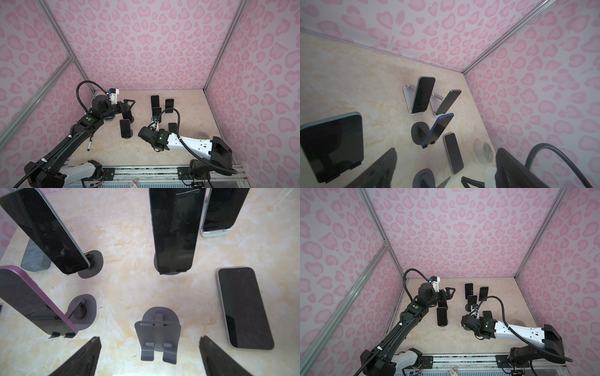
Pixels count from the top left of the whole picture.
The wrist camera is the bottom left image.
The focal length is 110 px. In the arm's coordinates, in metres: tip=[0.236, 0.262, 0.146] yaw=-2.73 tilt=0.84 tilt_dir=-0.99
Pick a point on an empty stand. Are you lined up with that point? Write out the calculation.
Empty stand: pixel (158, 334)
Going straight down, the gripper lands at: (156, 336)
Offset right in the image ≈ 0.002 m
Offset up in the image ≈ 0.002 m
Image right, in the arm's axes = (cos(yaw), sin(yaw)) = (cos(-2.73), sin(-2.73)) = (-0.916, -0.400)
Image up, in the arm's axes = (-sin(yaw), cos(yaw)) = (0.400, -0.916)
Move = offset right * image right + offset up * image up = 0.002 * (-0.916, -0.400) + 0.002 * (0.400, -0.916) = (-0.001, -0.003) m
Target = tip + move = (0.236, 0.262) + (-0.001, -0.003) = (0.235, 0.259) m
Length of the move = sqrt((-0.001)^2 + (-0.003)^2) = 0.003 m
Lined up (within 0.02 m)? 0.003 < 0.02, so yes
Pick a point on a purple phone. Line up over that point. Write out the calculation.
Purple phone: pixel (35, 301)
Going straight down, the gripper lands at: (156, 336)
Offset right in the image ≈ -0.174 m
Offset up in the image ≈ 0.043 m
Image right, in the arm's axes = (cos(yaw), sin(yaw)) = (cos(-2.73), sin(-2.73)) = (-0.916, -0.400)
Image up, in the arm's axes = (-sin(yaw), cos(yaw)) = (0.400, -0.916)
Move = offset right * image right + offset up * image up = -0.174 * (-0.916, -0.400) + 0.043 * (0.400, -0.916) = (0.177, 0.030) m
Target = tip + move = (0.236, 0.262) + (0.177, 0.030) = (0.413, 0.292) m
Length of the move = sqrt(0.177^2 + 0.030^2) = 0.180 m
Lined up before moving (within 0.02 m)? 0.180 >= 0.02, so no
